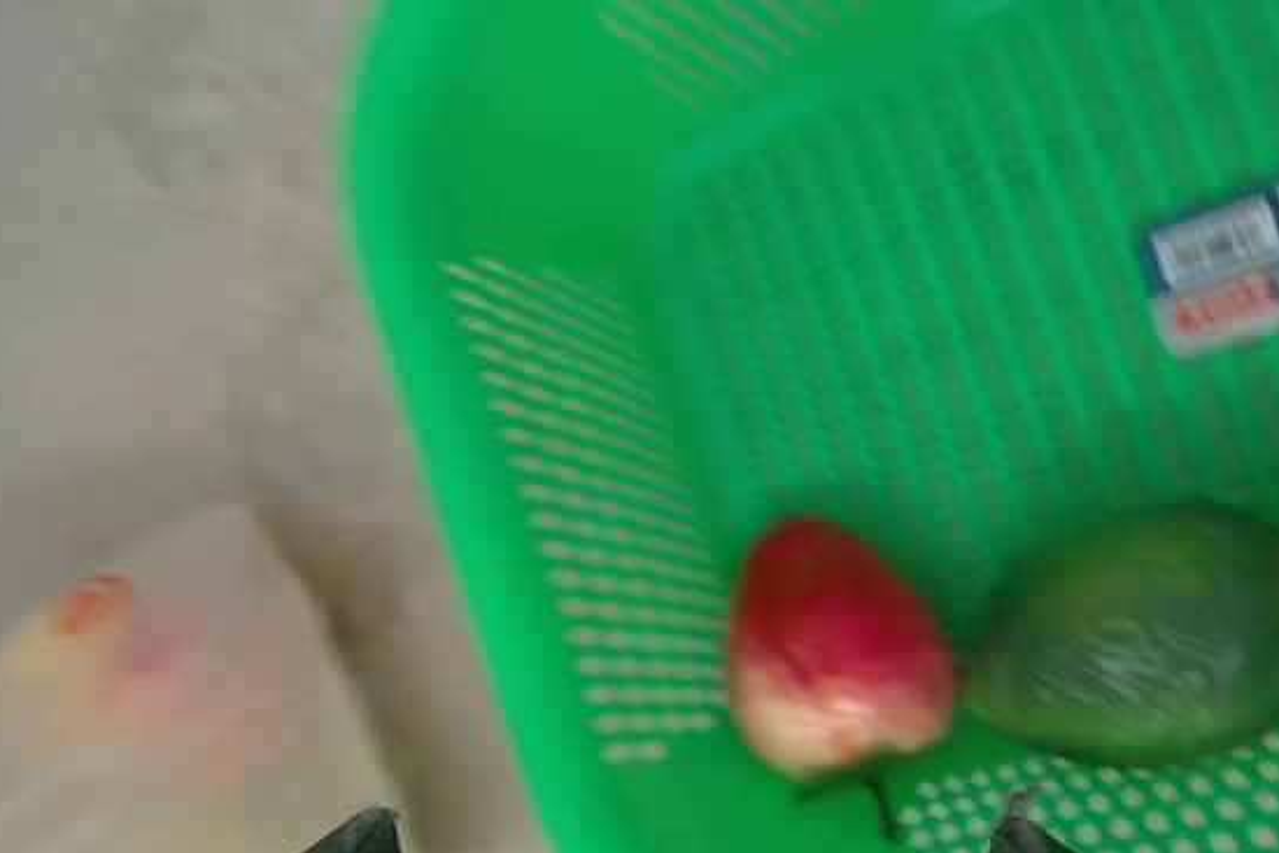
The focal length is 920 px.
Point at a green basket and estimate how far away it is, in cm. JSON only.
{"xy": [721, 266], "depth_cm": 27.8}
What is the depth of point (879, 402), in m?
0.263
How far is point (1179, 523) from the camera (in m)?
0.198
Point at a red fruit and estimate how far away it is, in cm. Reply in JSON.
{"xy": [839, 665], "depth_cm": 22.5}
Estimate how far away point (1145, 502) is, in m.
0.240
